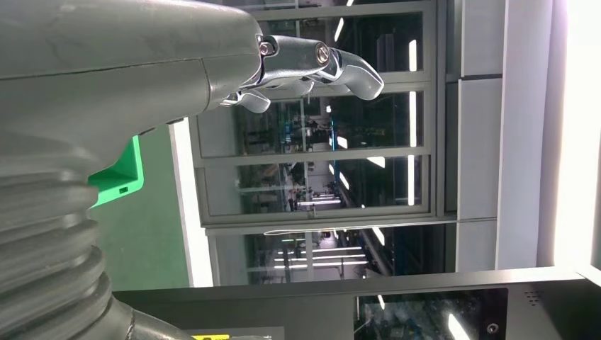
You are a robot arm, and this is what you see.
**Question:** Of the two, the surface at 455,304 and the surface at 298,151, which is closest to the camera? Tell me briefly.
**Answer:** The surface at 455,304 is closer to the camera.

**Question:** Of the two, the surface at 516,103 and the surface at 301,187, which is closest to the camera? Tell me briefly.
**Answer:** The surface at 516,103 is closer to the camera.

**Question:** Of the two, the surface at 581,321 and the surface at 467,256, which is closest to the camera? Tell me briefly.
**Answer:** The surface at 581,321 is closer to the camera.

**Question:** From the camera, how far is the surface at 478,89? Tell me briefly.
**Answer:** Estimated at 2.27m.

